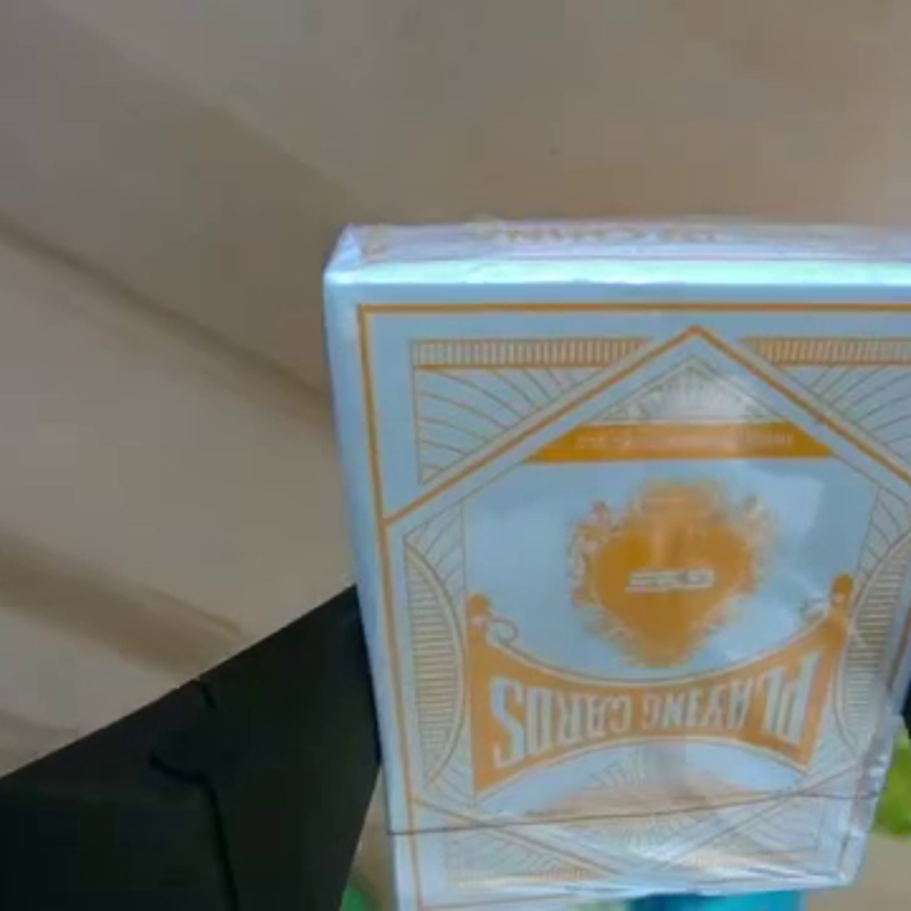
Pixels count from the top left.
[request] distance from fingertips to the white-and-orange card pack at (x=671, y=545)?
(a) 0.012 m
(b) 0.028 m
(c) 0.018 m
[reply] b
